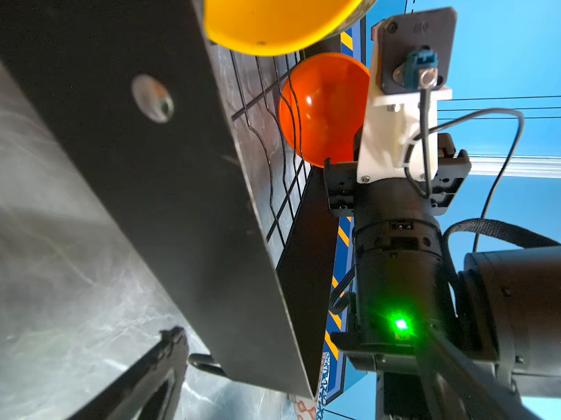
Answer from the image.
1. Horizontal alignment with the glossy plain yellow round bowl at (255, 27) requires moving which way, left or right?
left
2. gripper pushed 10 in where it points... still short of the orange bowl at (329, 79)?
no
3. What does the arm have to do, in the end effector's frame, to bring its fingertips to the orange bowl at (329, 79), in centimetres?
right 2.9 cm, up 8.8 cm and forward 20.6 cm
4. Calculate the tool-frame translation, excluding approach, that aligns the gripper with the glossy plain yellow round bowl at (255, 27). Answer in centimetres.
left 1.9 cm and up 10.6 cm
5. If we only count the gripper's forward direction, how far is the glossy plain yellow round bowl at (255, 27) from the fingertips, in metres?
0.060 m
